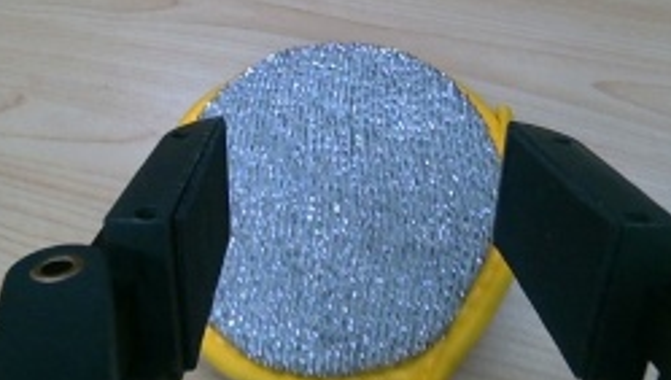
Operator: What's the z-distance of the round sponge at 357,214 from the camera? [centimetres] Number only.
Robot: 17.1
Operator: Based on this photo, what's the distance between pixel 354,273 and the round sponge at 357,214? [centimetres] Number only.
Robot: 1.7
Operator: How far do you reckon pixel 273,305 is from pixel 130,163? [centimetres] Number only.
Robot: 9.3
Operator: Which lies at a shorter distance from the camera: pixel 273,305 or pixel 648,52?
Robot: pixel 273,305
